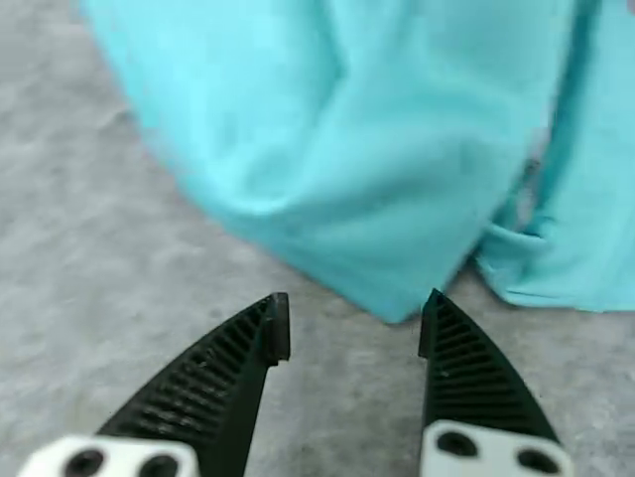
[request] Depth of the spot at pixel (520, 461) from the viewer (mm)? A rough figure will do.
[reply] Approximately 71 mm.
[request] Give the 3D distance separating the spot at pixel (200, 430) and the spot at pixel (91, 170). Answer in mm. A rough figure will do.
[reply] Approximately 100 mm.
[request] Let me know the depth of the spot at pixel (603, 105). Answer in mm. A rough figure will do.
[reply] Approximately 164 mm.
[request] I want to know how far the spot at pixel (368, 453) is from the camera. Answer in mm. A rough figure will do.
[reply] Approximately 167 mm.
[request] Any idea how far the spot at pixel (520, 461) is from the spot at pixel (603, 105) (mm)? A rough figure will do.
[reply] Approximately 145 mm.
